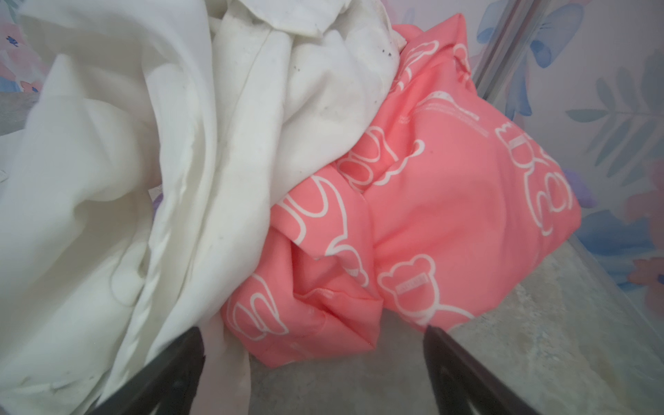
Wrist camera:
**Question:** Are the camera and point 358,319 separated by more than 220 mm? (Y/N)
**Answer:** N.

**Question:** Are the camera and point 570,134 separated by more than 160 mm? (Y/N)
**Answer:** Y.

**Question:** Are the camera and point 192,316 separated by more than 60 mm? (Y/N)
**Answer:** Y.

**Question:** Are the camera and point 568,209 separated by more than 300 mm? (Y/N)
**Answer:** N.

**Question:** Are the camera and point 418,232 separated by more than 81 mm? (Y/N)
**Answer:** Y.

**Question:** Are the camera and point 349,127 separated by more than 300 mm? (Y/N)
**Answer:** N.

